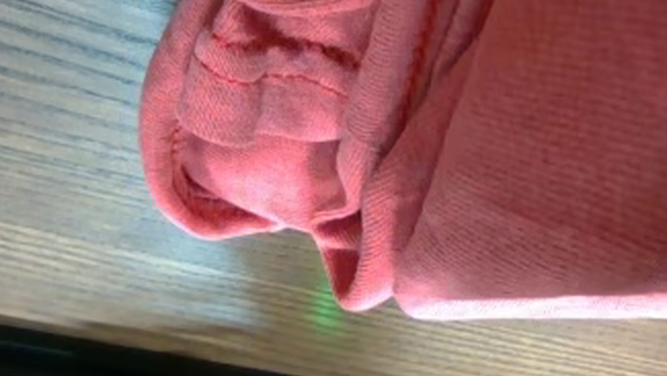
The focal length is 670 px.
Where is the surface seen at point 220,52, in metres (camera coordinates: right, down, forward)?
(-0.018, -0.021, 0.107)

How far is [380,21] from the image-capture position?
0.10 metres

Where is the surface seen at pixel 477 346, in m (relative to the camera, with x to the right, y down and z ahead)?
(0.053, 0.058, 0.239)

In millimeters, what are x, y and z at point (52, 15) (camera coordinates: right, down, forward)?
(-51, -31, 126)

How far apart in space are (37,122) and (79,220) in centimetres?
4.2

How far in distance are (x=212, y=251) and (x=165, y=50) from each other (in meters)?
0.09

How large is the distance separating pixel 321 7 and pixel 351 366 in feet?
0.62

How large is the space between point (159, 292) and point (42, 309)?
0.05 m

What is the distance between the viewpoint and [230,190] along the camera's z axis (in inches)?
5.20

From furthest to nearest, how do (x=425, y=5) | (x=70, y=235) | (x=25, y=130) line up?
(x=70, y=235), (x=25, y=130), (x=425, y=5)

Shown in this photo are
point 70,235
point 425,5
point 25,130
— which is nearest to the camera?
point 425,5

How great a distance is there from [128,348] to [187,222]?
15.0 cm

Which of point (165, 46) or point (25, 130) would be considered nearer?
point (165, 46)

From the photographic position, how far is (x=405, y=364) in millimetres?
258

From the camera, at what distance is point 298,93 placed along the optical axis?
11.2cm

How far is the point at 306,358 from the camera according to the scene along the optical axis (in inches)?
10.28

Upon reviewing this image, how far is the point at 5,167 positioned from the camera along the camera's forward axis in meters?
0.17

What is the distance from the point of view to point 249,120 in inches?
4.55

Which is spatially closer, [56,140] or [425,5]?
[425,5]

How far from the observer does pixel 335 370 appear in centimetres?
26.9

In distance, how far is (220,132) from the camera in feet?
0.38

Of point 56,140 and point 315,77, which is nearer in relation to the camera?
point 315,77

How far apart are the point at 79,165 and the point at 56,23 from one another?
4.6cm
